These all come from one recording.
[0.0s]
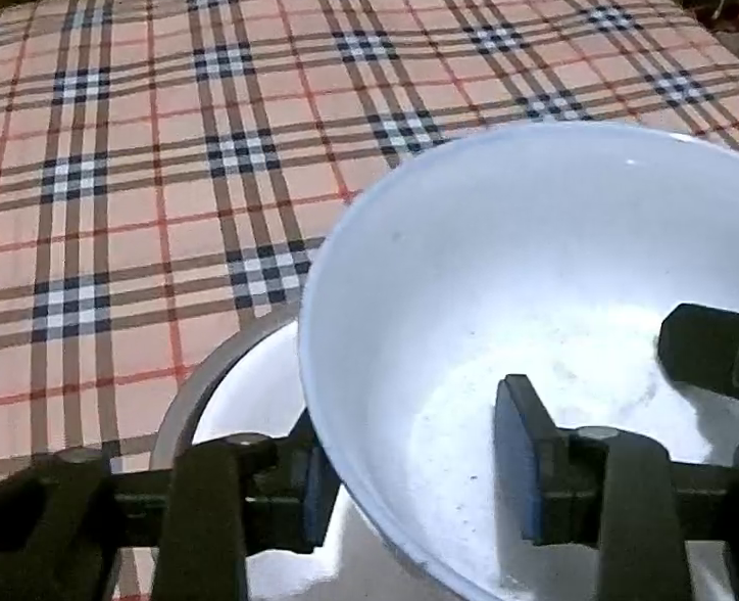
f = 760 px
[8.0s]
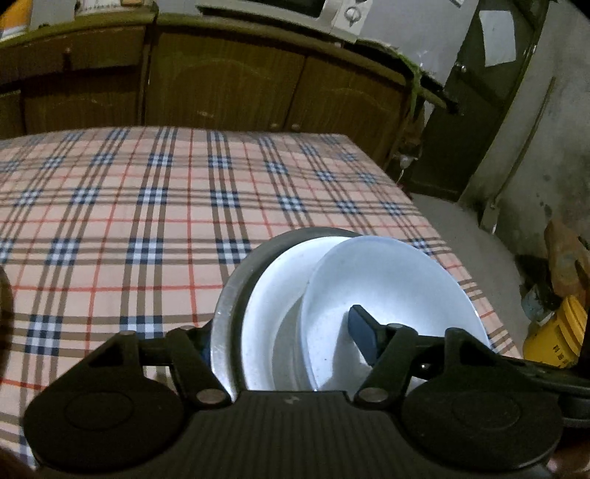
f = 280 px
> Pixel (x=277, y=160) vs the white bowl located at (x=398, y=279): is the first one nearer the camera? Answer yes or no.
no
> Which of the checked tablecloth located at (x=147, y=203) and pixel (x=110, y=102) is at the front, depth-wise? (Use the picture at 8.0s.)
the checked tablecloth located at (x=147, y=203)
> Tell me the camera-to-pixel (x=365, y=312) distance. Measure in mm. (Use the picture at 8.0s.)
roughly 135 mm
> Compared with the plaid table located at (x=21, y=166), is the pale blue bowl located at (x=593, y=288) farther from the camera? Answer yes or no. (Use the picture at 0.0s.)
no
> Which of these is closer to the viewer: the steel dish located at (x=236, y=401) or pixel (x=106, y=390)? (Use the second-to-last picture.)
the steel dish located at (x=236, y=401)
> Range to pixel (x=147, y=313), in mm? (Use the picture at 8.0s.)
roughly 216 mm
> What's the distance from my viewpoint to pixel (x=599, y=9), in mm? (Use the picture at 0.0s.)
roughly 566 mm
